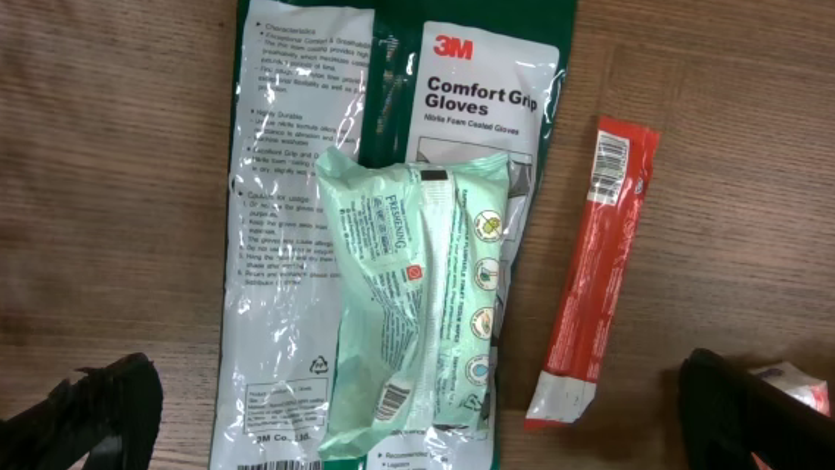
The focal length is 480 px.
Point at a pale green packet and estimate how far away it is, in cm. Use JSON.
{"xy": [416, 215], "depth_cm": 18.0}
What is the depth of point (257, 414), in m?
0.20
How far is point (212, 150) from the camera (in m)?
0.21
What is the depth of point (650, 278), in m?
0.24
